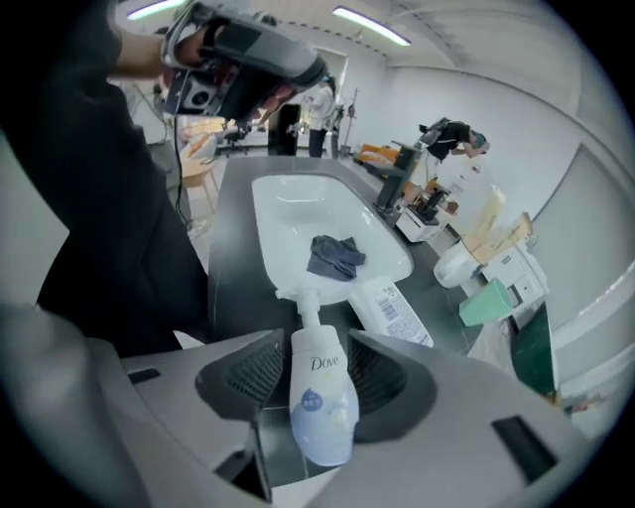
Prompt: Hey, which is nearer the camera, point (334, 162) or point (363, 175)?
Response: Point (334, 162) is in front.

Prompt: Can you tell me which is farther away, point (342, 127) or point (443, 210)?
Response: Point (342, 127) is more distant.

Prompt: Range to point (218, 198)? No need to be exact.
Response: Its depth is about 0.3 m.

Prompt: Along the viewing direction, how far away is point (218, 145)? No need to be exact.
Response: Point (218, 145) sits about 2.0 m away.

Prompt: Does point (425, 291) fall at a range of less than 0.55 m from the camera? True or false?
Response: True.

